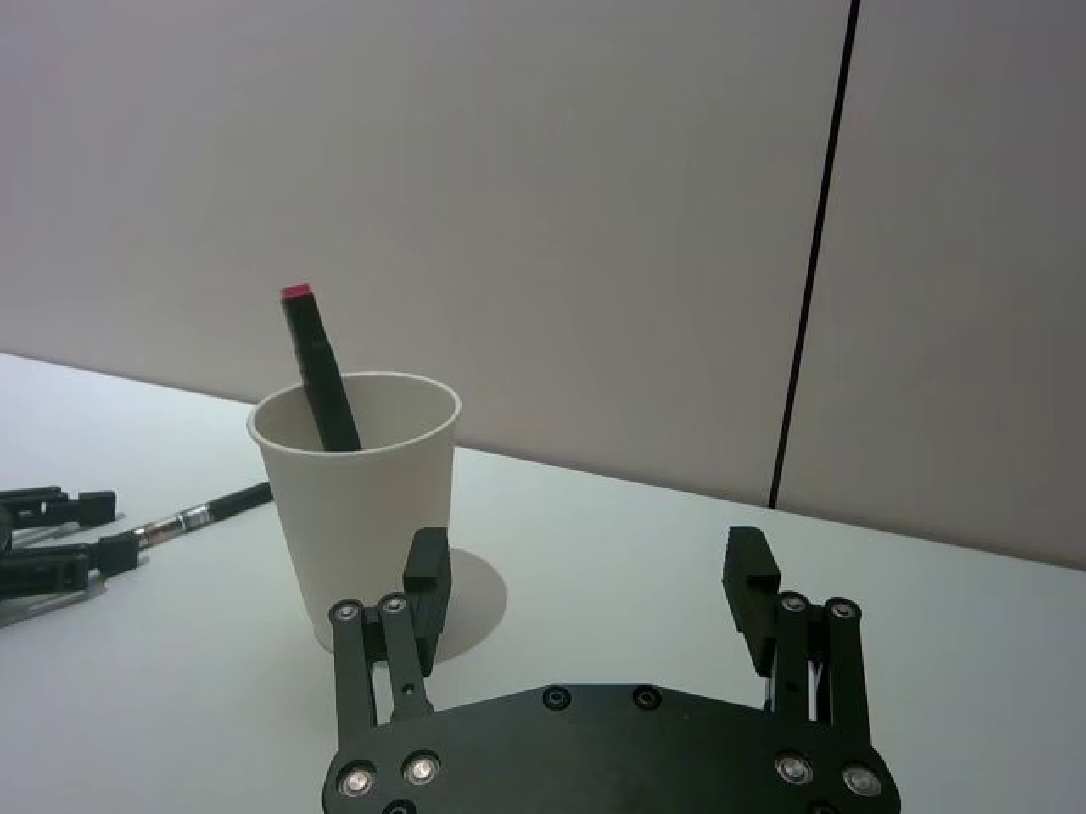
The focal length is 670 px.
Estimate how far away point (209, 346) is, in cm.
56.8
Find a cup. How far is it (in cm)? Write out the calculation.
Location: (352, 509)
Opposite edges: (281, 527), (451, 473)
Apparent size = sqrt((451 - 281)^2 + (527 - 473)^2) = 178 px
Physical size ≈ 7.2 cm
Distance = focal length * physical size / apparent size = 670 * 7.2 / 178 = 27.1 cm
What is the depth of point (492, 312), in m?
0.457
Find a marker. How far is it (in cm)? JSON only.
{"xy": [323, 380], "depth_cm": 30.0}
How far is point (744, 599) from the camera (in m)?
0.158
